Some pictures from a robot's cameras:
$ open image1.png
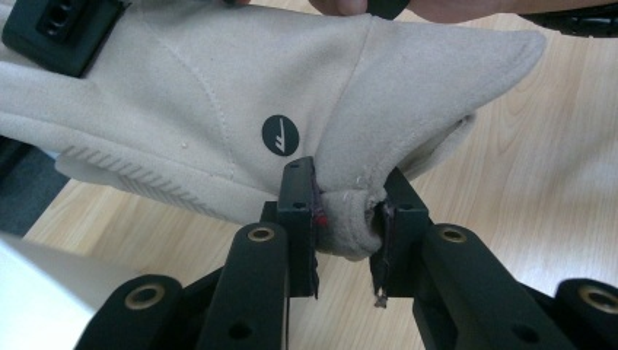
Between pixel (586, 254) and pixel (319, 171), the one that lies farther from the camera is pixel (586, 254).
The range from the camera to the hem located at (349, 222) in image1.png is 0.087 m.
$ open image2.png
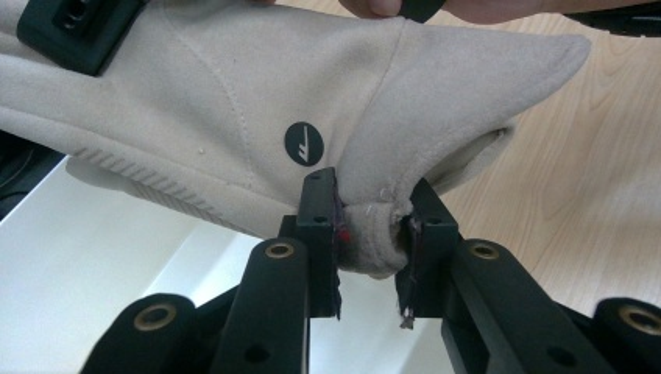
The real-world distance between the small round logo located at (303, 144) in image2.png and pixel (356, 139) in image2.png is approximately 0.019 m.
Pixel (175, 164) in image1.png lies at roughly 0.107 m from the camera.
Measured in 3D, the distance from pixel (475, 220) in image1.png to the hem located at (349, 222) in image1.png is 0.227 m.
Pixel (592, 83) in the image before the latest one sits 0.301 m from the camera.
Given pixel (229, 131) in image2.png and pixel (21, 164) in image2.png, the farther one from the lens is pixel (21, 164) in image2.png.
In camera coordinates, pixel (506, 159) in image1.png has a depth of 0.288 m.
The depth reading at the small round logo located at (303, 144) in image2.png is 0.109 m.
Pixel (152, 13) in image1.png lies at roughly 0.112 m from the camera.
